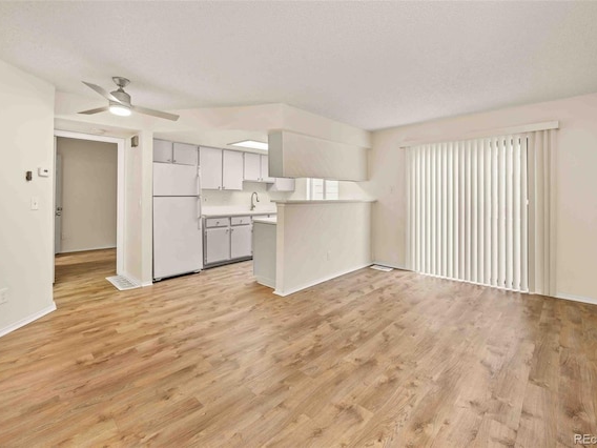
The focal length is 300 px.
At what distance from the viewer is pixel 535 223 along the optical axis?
376 centimetres

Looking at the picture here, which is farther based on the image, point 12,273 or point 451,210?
point 451,210

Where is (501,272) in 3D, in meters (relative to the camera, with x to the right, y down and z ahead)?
(2.85, 0.69, 4.06)

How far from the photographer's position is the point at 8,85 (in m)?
2.82

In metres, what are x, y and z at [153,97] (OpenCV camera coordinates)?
(-1.73, -1.52, 3.60)

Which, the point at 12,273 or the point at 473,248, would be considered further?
the point at 473,248

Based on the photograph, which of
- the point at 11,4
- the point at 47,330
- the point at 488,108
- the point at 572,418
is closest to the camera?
the point at 572,418

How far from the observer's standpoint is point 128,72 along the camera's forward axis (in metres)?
2.90

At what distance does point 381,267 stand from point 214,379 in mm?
3832

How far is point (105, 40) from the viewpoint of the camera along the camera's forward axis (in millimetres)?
2351

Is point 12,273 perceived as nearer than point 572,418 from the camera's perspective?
No

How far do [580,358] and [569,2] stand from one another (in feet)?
8.38

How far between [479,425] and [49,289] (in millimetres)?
4212

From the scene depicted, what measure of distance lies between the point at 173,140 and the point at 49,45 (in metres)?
2.44

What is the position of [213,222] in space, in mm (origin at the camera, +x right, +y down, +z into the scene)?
(-1533, -25, 5417)

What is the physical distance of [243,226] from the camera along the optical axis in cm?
592

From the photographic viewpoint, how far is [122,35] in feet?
7.45

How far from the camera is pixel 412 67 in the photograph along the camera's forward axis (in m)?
2.75

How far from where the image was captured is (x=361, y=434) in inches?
62.7

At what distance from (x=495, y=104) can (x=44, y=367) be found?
5.44 m

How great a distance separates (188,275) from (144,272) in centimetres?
73

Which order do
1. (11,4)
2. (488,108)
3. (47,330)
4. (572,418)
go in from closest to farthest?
(572,418), (11,4), (47,330), (488,108)

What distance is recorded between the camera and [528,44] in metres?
2.32
